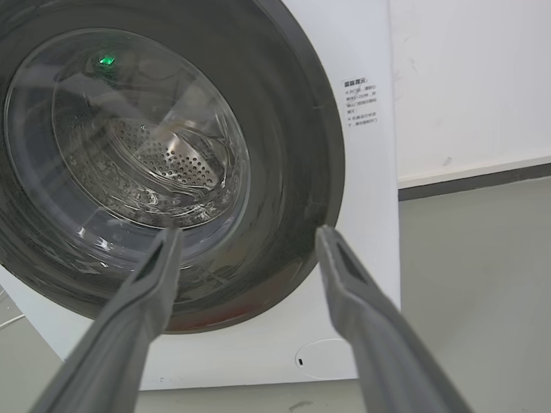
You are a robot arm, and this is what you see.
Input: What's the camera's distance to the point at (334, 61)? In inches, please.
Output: 13.1
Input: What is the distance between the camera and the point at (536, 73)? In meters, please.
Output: 0.894
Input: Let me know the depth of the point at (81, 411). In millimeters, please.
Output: 59
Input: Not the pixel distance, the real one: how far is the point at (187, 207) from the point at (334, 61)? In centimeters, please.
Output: 26.2
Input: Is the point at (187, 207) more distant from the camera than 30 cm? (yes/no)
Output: Yes
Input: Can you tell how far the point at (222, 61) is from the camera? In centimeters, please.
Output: 31.3
